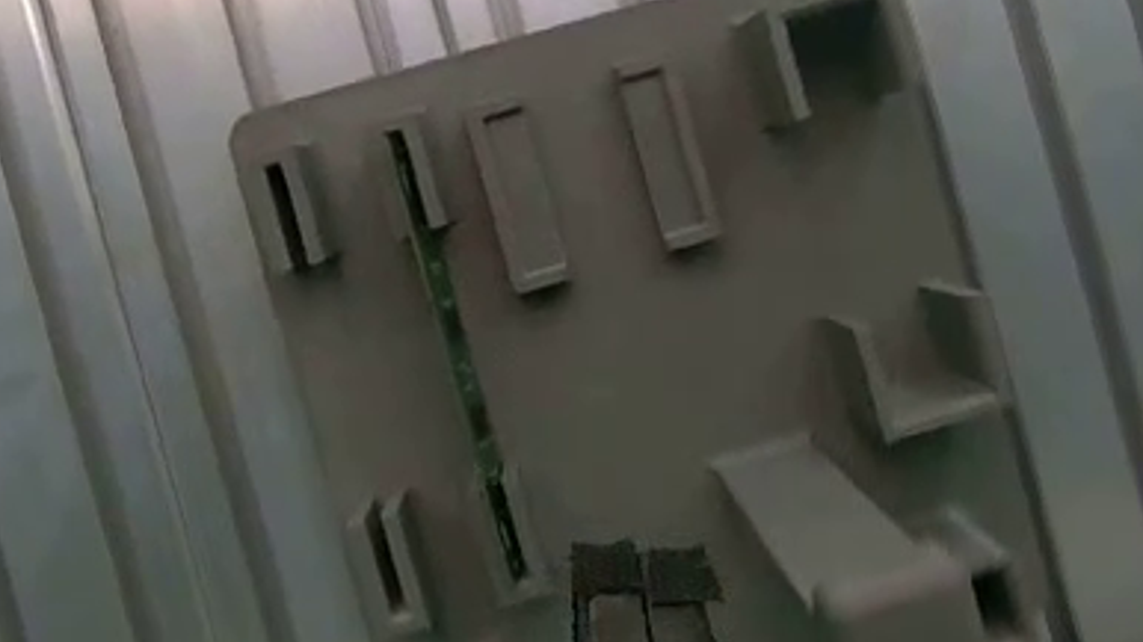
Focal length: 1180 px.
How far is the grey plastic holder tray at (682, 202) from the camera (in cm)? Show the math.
True size ≈ 19.9 cm
Edge pixels: (331, 473), (978, 293)
Size in pixels = √((978 − 331)² + (473 − 293)²) = 672 px
Depth = focal length × true size / size in pixels = 1180 × 19.9 / 672 = 34.9 cm
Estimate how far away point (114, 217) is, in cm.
36.5
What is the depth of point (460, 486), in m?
0.359
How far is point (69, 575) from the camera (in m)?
0.361
